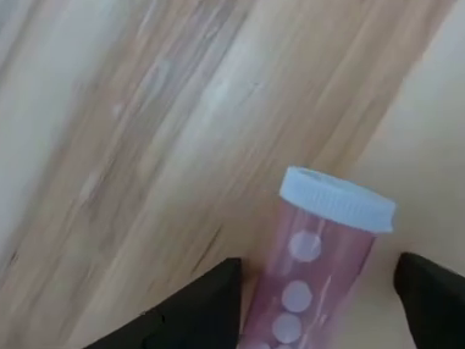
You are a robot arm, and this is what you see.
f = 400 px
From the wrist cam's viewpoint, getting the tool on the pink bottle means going up.
